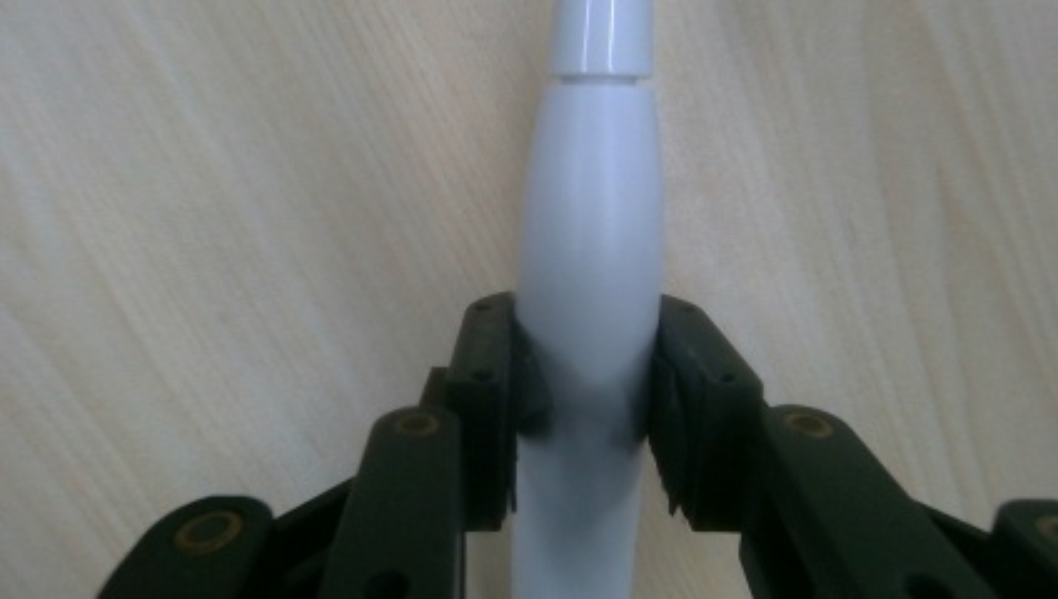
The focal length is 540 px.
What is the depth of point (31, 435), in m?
0.131
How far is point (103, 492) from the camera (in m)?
0.135
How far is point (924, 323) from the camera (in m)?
0.135
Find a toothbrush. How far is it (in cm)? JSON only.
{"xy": [587, 285], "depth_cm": 8.1}
